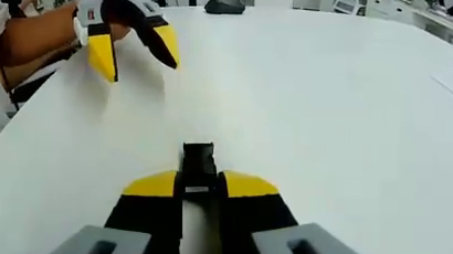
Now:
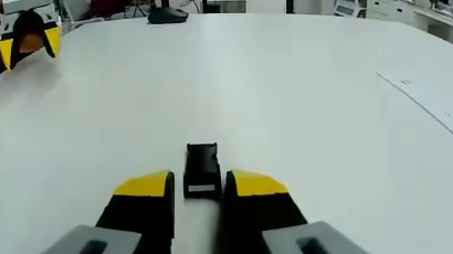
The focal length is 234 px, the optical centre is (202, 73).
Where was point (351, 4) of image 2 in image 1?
[352, 1]
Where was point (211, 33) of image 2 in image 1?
[281, 28]
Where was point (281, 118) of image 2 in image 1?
[391, 100]
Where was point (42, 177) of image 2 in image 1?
[272, 173]
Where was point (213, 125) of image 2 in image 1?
[360, 106]
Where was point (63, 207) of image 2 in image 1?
[321, 189]
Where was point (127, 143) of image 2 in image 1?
[319, 125]
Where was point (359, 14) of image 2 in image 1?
[359, 12]
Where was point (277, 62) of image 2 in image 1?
[357, 58]
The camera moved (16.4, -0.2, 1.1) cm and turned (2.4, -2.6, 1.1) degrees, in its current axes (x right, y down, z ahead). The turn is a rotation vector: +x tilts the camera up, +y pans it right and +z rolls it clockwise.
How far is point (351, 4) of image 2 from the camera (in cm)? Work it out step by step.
Match in image 1: (352, 1)
Lens distortion: too large to triangulate
Depth by eye ≈ 254.0 cm
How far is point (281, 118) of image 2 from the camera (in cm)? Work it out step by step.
Match in image 1: (391, 100)
Lens distortion: too large to triangulate
Depth by eye ≈ 18.3 cm
